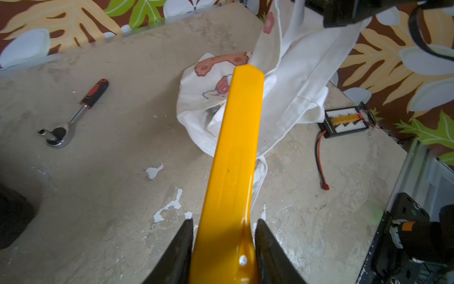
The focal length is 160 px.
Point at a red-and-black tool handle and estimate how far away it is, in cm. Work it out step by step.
Position in the image: (98, 90)
Opposite edges: (85, 105), (106, 79)
Size in the image = √((106 - 85)² + (105 - 79)²) = 33 px
Real size ≈ 6.3 cm
Distance from the camera = focal length · real size / size in the image = 160 · 6.3 / 33 = 30.5 cm
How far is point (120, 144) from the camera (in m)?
0.299
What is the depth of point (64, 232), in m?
0.233
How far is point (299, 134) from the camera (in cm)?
39.3
